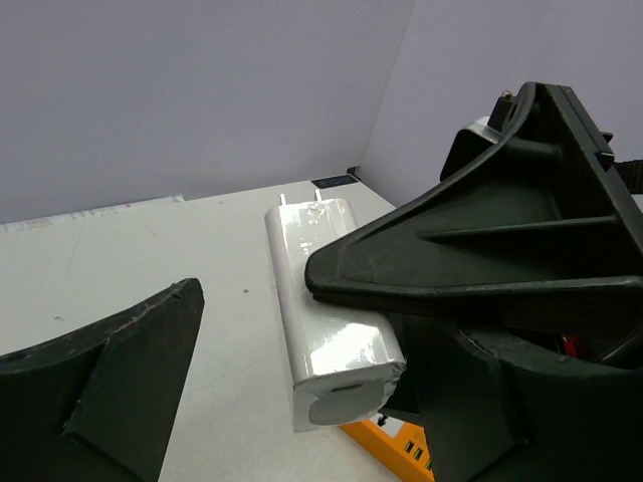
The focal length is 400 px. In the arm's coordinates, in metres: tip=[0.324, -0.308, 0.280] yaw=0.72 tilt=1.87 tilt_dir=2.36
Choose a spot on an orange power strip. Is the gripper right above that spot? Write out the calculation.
Orange power strip: pixel (396, 442)
Where the gripper would land: (299, 289)
Gap right in the picture ≈ 0.138 m
Gap up in the picture ≈ 0.085 m (measured parallel to the ground, though from here the point appears below the landing spot)
Picture right, in the arm's axes = (cos(yaw), sin(yaw)) = (cos(0.72), sin(0.72)) = (0.752, 0.659)
Picture up, in the arm's axes = (-sin(yaw), cos(yaw)) = (-0.659, 0.752)
Move = gap right * picture right + gap up * picture up = 0.138 * (0.752, 0.659) + 0.085 * (-0.659, 0.752) = (0.048, 0.155) m
Goal = tip + move = (0.324, -0.308) + (0.048, 0.155) = (0.372, -0.153) m
Length of the move = sqrt(0.048^2 + 0.155^2) = 0.162 m
Lined up (within 0.02 m)? 0.162 >= 0.02, so no
